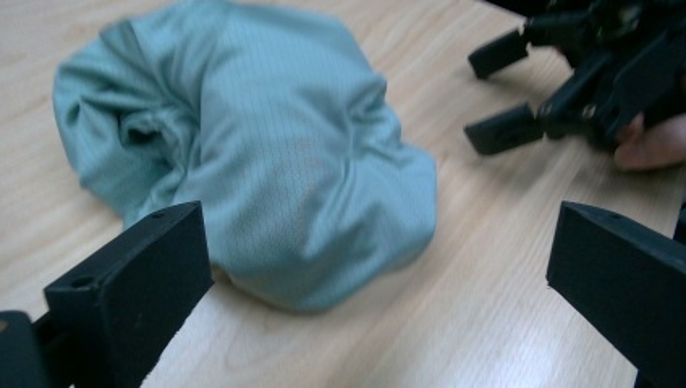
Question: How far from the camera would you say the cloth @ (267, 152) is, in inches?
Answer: 5.6

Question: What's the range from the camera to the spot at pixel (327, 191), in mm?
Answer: 150

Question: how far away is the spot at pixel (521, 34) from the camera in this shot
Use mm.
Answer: 258

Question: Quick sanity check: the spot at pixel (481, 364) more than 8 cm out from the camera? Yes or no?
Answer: yes

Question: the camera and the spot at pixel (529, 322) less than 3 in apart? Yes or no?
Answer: no

